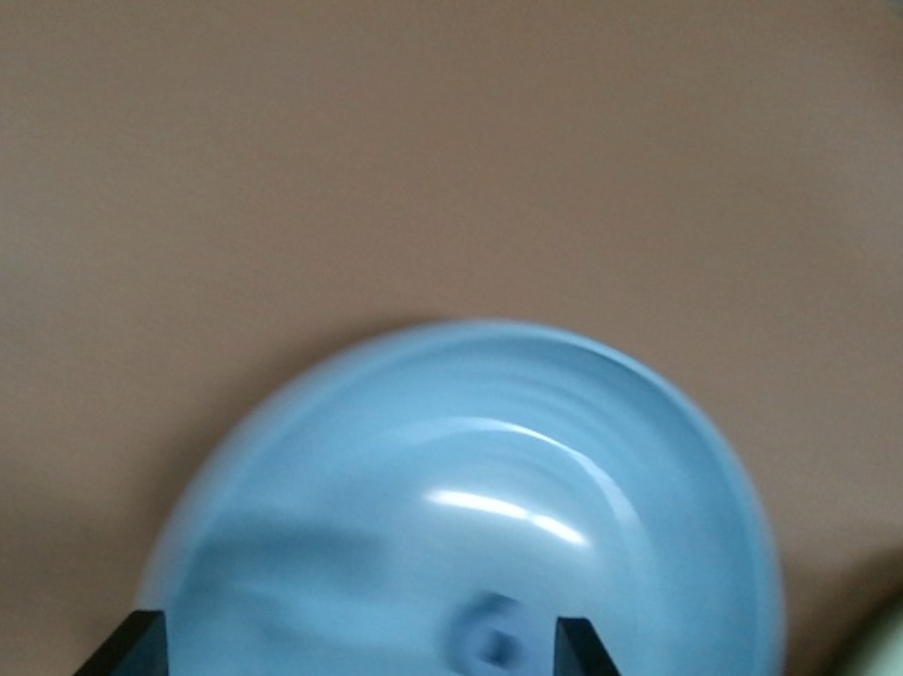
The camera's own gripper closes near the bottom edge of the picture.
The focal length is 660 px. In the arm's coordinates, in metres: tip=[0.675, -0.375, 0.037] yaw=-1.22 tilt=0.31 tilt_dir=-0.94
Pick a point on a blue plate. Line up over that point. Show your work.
Blue plate: pixel (366, 569)
Going straight down, the gripper lands at: (334, 604)
Offset right in the image ≈ 0.010 m
Offset up in the image ≈ 0.010 m
Image right, in the arm's axes = (cos(yaw), sin(yaw)) = (cos(-1.22), sin(-1.22)) = (0.344, -0.939)
Image up, in the arm's axes = (-sin(yaw), cos(yaw)) = (0.939, 0.344)
Move = offset right * image right + offset up * image up = 0.010 * (0.344, -0.939) + 0.010 * (0.939, 0.344) = (0.013, -0.006) m
New position = tip + move = (0.675, -0.375) + (0.013, -0.006) = (0.688, -0.381) m
Length of the move = sqrt(0.013^2 + (-0.006)^2) = 0.014 m
Lined up before the move (within 0.02 m)? 0.014 < 0.02, so yes
